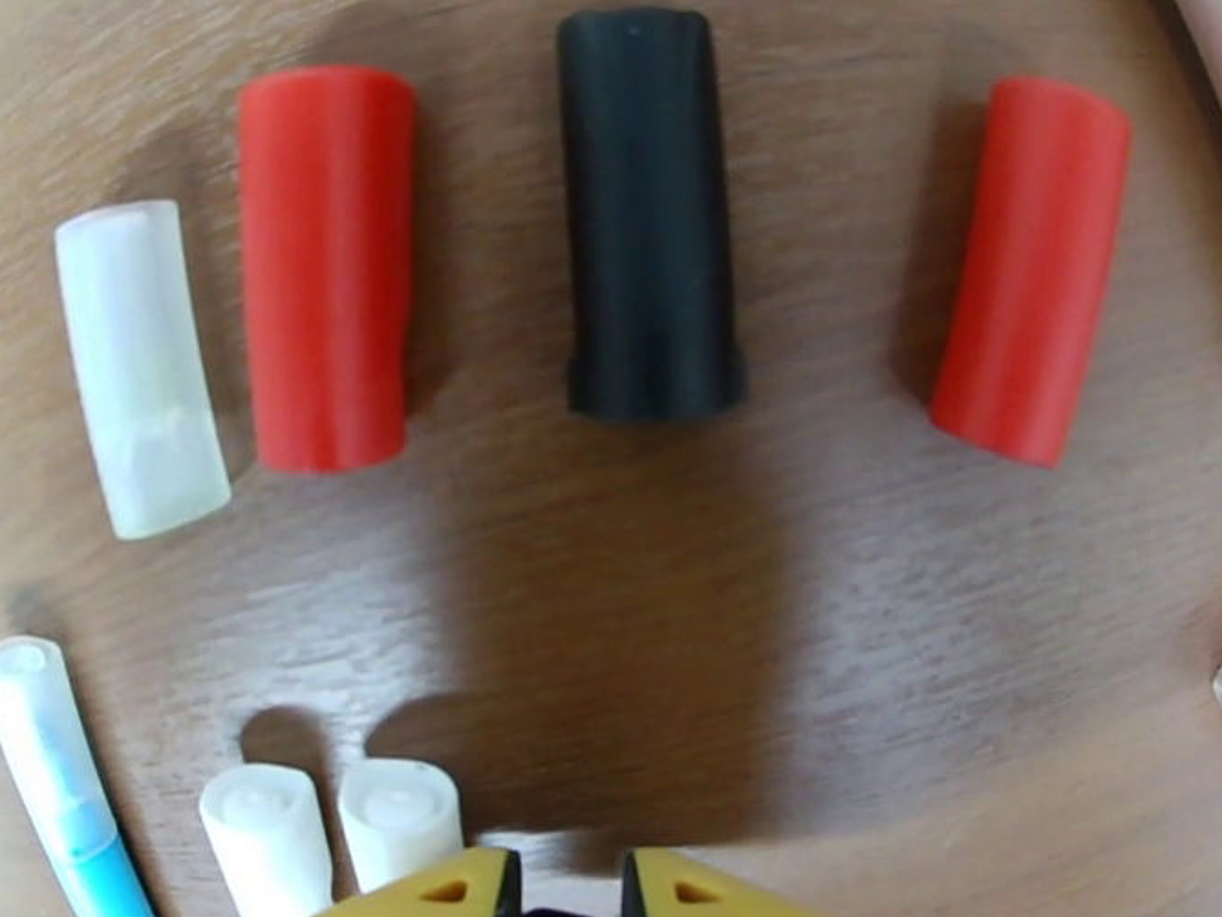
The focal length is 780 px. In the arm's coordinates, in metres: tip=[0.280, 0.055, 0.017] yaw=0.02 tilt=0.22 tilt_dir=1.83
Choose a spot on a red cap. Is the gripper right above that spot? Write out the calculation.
Red cap: at (1054, 165)
Going straight down, the gripper lands at: (607, 865)
Error right in the picture: about 0.045 m
Error up in the picture: about 0.085 m
Picture right, in the arm's axes = (cos(yaw), sin(yaw)) = (cos(0.02), sin(0.02)) = (1.000, 0.020)
Picture up, in the arm's axes = (-sin(yaw), cos(yaw)) = (-0.020, 1.000)
Move = error right * picture right + error up * picture up = 0.045 * (1.000, 0.020) + 0.085 * (-0.020, 1.000) = (0.043, 0.086) m
Target = tip + move = (0.280, 0.055) + (0.043, 0.086) = (0.323, 0.141) m
Distance to move = sqrt(0.043^2 + 0.086^2) = 0.096 m
Lined up (within 0.02 m)? 0.096 >= 0.02, so no
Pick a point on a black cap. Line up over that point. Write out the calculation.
Black cap: at (657, 356)
Going straight down, the gripper lands at: (607, 865)
Error right in the picture: about 0.005 m
Error up in the picture: about 0.064 m
Picture right, in the arm's axes = (cos(yaw), sin(yaw)) = (cos(0.02), sin(0.02)) = (1.000, 0.020)
Picture up, in the arm's axes = (-sin(yaw), cos(yaw)) = (-0.020, 1.000)
Move = error right * picture right + error up * picture up = 0.005 * (1.000, 0.020) + 0.064 * (-0.020, 1.000) = (0.004, 0.064) m
Target = tip + move = (0.280, 0.055) + (0.004, 0.064) = (0.284, 0.119) m
Distance to move = sqrt(0.004^2 + 0.064^2) = 0.064 m
Already lined up (within 0.02 m)? 0.064 >= 0.02, so no
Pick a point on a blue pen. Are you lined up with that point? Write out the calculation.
Blue pen: at (22, 672)
Going straight down, the gripper lands at: (607, 865)
Error right in the picture: about -0.088 m
Error up in the picture: about 0.021 m
Picture right, in the arm's axes = (cos(yaw), sin(yaw)) = (cos(0.02), sin(0.02)) = (1.000, 0.020)
Picture up, in the arm's axes = (-sin(yaw), cos(yaw)) = (-0.020, 1.000)
Move = error right * picture right + error up * picture up = -0.088 * (1.000, 0.020) + 0.021 * (-0.020, 1.000) = (-0.088, 0.019) m
Target = tip + move = (0.280, 0.055) + (-0.088, 0.019) = (0.192, 0.074) m
Distance to move = sqrt((-0.088)^2 + 0.019^2) = 0.090 m
Lined up (within 0.02 m)? 0.090 >= 0.02, so no
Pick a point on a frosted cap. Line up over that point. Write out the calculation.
Frosted cap: at (260, 811)
Going straight down, the gripper lands at: (607, 865)
Error right in the picture: about -0.046 m
Error up in the picture: about 0.005 m
Picture right, in the arm's axes = (cos(yaw), sin(yaw)) = (cos(0.02), sin(0.02)) = (1.000, 0.020)
Picture up, in the arm's axes = (-sin(yaw), cos(yaw)) = (-0.020, 1.000)
Move = error right * picture right + error up * picture up = -0.046 * (1.000, 0.020) + 0.005 * (-0.020, 1.000) = (-0.046, 0.004) m
Target = tip + move = (0.280, 0.055) + (-0.046, 0.004) = (0.234, 0.059) m
Distance to move = sqrt((-0.046)^2 + 0.004^2) = 0.046 m
Already lined up (within 0.02 m)? 0.046 >= 0.02, so no
